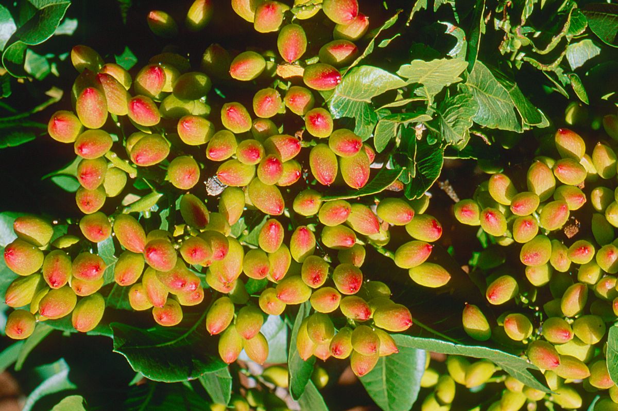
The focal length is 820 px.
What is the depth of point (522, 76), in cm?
44.9
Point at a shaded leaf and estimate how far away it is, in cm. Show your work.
Pixel: (168, 349)
Opposite edges: (114, 344), (226, 365)
Apparent span = √((226 − 114)² + (365 − 344)²) = 114 px
Real span ≈ 6.0 cm
Distance from the camera = focal length × real span / apparent span = 820 × 6.0 / 114 = 43.2 cm
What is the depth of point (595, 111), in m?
0.448
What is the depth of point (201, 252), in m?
0.377
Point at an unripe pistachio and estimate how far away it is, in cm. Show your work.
Pixel: (429, 275)
Opposite edges: (408, 272), (450, 278)
Apparent span = √((450 − 408)² + (278 − 272)²) = 42 px
Real span ≈ 2.2 cm
Distance from the camera = focal length × real span / apparent span = 820 × 2.2 / 42 = 43.0 cm
